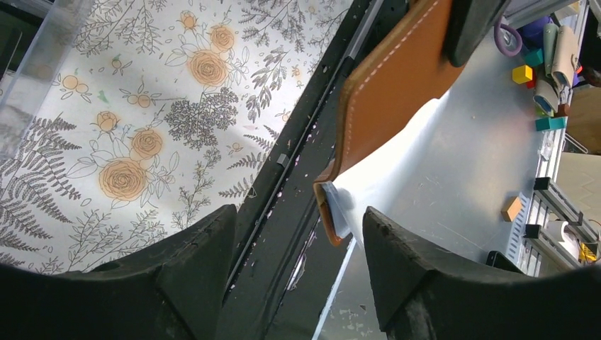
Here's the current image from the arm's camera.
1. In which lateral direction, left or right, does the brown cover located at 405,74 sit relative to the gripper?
Right
